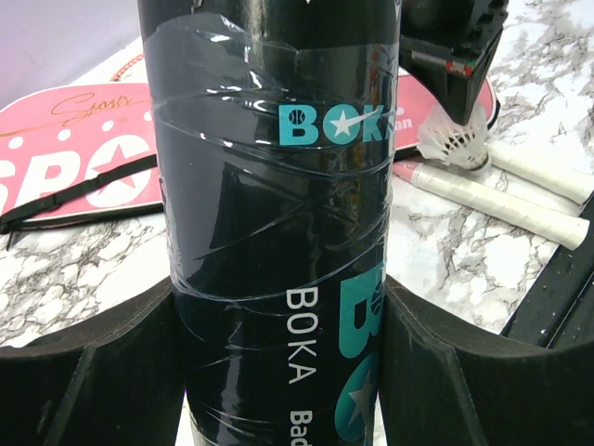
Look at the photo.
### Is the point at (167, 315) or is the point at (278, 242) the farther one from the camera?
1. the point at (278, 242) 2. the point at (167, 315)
2. the point at (167, 315)

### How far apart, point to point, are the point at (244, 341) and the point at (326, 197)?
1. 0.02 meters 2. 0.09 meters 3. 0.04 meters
3. 0.04 meters

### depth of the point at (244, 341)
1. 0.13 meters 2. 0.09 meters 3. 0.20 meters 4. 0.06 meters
2. 0.09 meters

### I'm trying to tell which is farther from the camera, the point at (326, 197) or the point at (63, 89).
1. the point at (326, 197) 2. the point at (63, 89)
2. the point at (63, 89)

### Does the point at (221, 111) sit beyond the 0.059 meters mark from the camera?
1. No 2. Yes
2. Yes

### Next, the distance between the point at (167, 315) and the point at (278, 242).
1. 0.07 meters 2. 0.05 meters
2. 0.05 meters

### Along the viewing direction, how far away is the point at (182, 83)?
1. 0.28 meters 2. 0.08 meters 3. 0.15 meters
2. 0.08 meters

